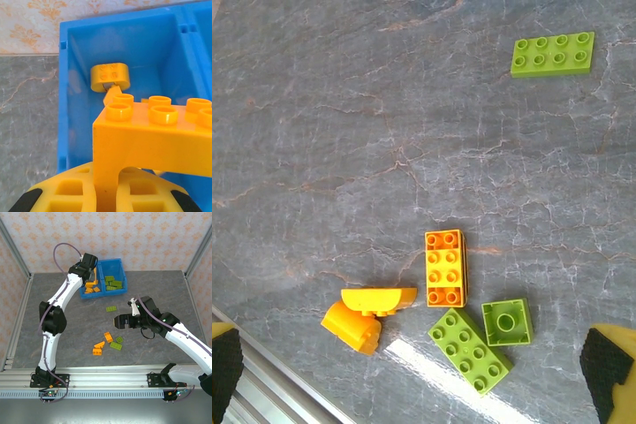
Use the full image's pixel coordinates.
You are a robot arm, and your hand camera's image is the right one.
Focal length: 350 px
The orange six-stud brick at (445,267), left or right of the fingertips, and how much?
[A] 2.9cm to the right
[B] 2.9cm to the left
A
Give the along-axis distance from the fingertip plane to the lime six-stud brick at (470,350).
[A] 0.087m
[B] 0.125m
B
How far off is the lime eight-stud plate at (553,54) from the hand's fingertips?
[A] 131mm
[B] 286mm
B
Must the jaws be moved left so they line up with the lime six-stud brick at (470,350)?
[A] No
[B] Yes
A
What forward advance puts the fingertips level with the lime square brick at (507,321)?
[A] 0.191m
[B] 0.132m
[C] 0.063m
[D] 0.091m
B
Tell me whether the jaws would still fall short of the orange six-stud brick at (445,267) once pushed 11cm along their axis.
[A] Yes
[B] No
A
